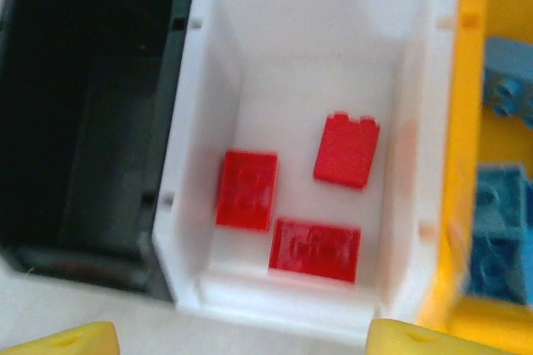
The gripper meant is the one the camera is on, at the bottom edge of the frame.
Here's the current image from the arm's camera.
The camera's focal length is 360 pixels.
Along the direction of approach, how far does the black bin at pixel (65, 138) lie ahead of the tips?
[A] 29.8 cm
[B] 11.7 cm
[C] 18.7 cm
[C]

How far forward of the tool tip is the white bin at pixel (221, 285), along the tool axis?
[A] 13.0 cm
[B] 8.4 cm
[B]

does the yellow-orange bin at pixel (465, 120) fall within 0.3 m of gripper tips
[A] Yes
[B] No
[A]

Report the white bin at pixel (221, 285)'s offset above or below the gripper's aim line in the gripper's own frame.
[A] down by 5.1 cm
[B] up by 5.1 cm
[A]

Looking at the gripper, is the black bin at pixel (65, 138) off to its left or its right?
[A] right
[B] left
[B]

